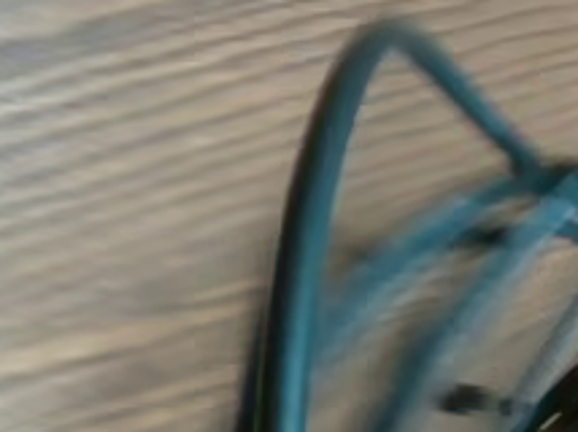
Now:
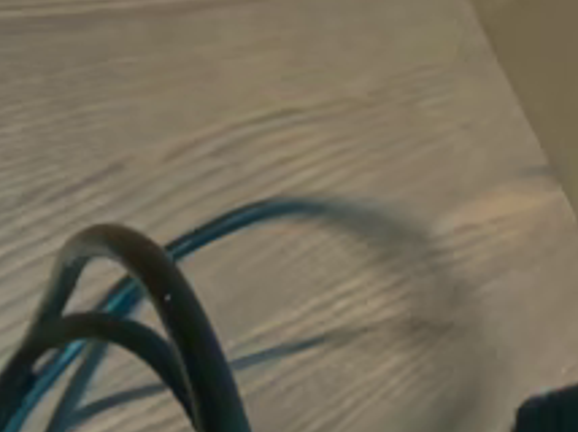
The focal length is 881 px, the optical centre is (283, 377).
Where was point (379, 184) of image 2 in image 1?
out of view
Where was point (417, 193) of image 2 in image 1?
out of view
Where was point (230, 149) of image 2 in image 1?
out of view
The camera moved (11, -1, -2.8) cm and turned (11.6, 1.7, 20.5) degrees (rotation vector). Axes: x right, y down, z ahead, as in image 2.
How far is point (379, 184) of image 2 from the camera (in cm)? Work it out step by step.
In image 1: out of view, so can't triangulate
Depth: about 65.7 cm
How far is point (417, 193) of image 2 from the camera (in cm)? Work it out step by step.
In image 1: out of view, so can't triangulate
Depth: about 68.8 cm
